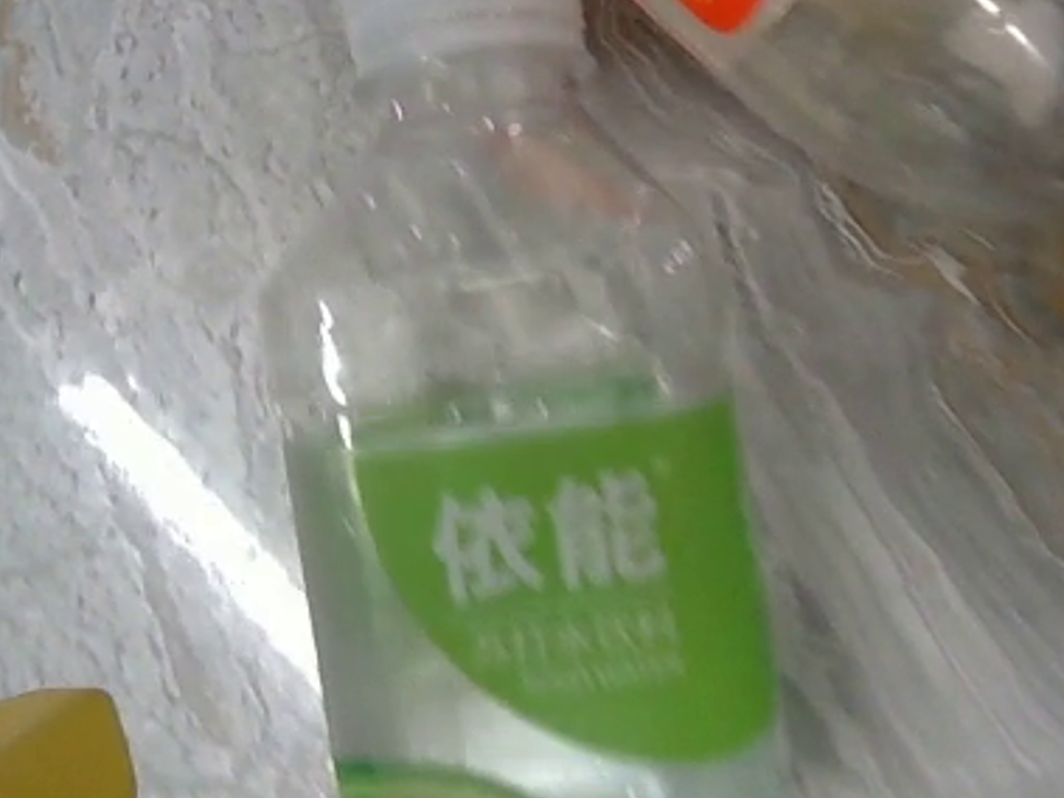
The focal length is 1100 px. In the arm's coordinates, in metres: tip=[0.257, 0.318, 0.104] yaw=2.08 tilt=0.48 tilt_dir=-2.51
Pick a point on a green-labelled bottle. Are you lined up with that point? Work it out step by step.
Green-labelled bottle: pixel (534, 611)
Going straight down, the gripper lands at: (677, 637)
Offset right in the image ≈ -0.016 m
Offset up in the image ≈ 0.003 m
Image right, in the arm's axes = (cos(yaw), sin(yaw)) = (cos(2.08), sin(2.08)) = (-0.487, 0.873)
Image up, in the arm's axes = (-sin(yaw), cos(yaw)) = (-0.873, -0.487)
Move = offset right × image right + offset up × image up = -0.016 × (-0.487, 0.873) + 0.003 × (-0.873, -0.487) = (0.005, -0.015) m
New position = tip + move = (0.257, 0.318) + (0.005, -0.015) = (0.262, 0.303) m
Length of the move = √(0.005² + (-0.015)²) = 0.016 m
Lined up (within 0.02 m)? 0.016 < 0.02, so yes
